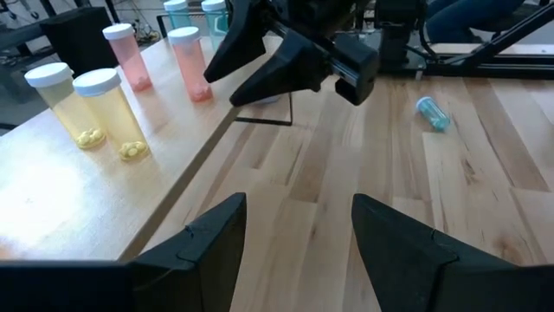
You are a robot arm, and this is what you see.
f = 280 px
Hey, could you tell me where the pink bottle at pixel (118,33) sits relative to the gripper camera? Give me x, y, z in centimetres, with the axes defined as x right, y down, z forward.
(-15.0, -11.7, 26.0)

